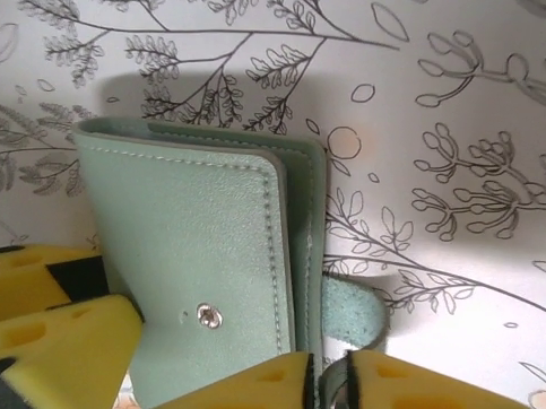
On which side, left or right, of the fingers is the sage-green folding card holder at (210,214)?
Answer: It's left for the sage-green folding card holder at (210,214).
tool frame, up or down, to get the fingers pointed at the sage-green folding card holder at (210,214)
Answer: In the tool frame, pointing straight at the sage-green folding card holder at (210,214) requires the gripper to move up.
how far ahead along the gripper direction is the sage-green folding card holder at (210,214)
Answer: 3.0cm along the approach axis.
